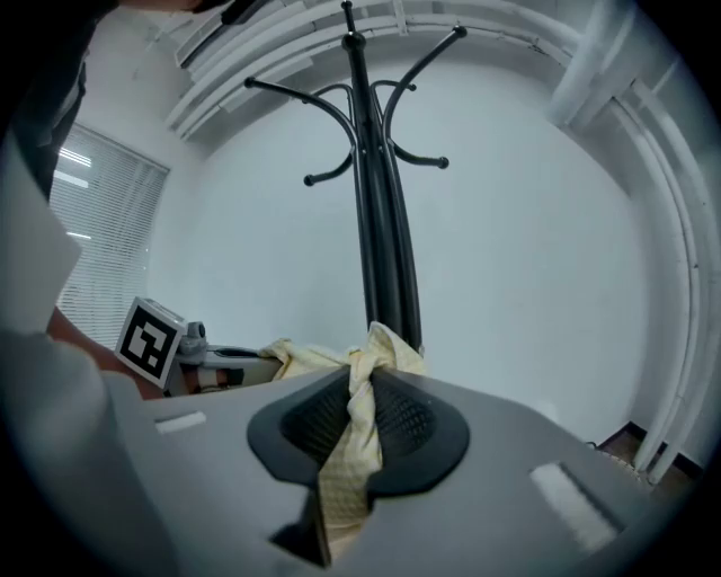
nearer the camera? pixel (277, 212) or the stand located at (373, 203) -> stand located at (373, 203)
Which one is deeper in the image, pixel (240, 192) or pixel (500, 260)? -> pixel (240, 192)
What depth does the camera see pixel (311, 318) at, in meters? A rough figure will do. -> 0.65
